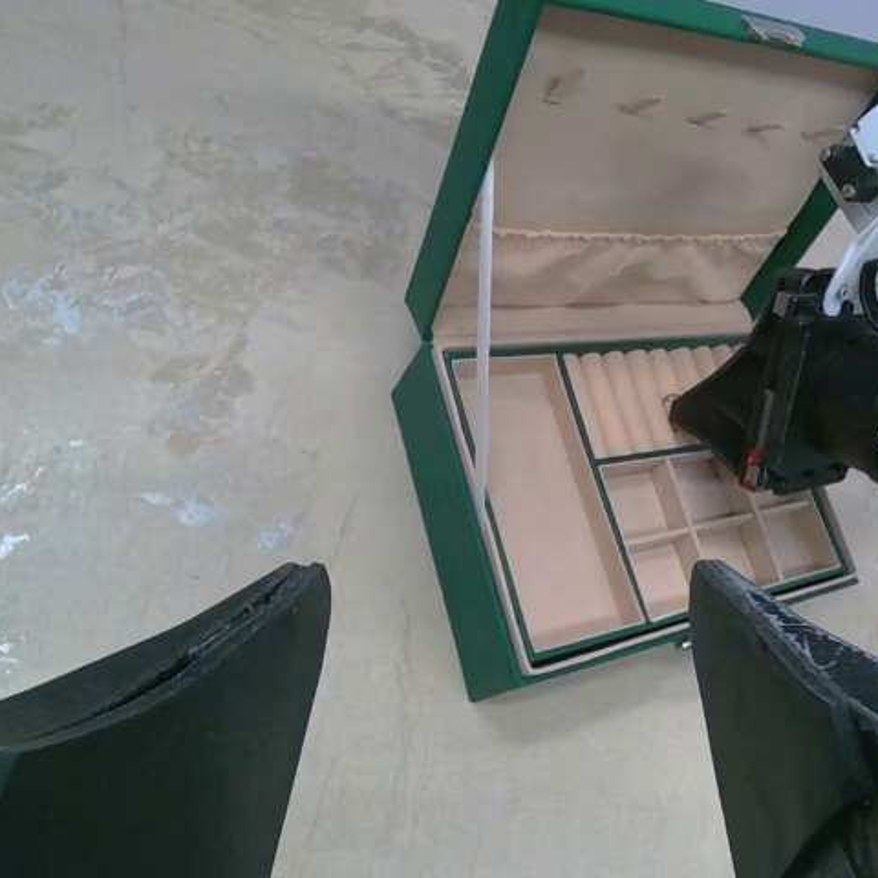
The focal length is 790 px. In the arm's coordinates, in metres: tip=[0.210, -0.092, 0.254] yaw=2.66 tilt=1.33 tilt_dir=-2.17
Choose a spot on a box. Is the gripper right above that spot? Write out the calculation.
Box: pixel (657, 108)
Spot straight below the gripper: (292, 734)
Gap right in the image ≈ 0.095 m
Gap up in the image ≈ 0.250 m
Image right, in the arm's axes = (cos(yaw), sin(yaw)) = (cos(2.66), sin(2.66)) = (-0.886, 0.463)
Image up, in the arm's axes = (-sin(yaw), cos(yaw)) = (-0.463, -0.886)
Move = gap right × image right + gap up × image up = 0.095 × (-0.886, 0.463) + 0.250 × (-0.463, -0.886) = (-0.200, -0.178) m
Target = tip + move = (0.210, -0.092) + (-0.200, -0.178) = (0.010, -0.270) m
Length of the move = √((-0.200)² + (-0.178)²) = 0.268 m
Lined up (within 0.02 m)? 0.268 ≥ 0.02, so no
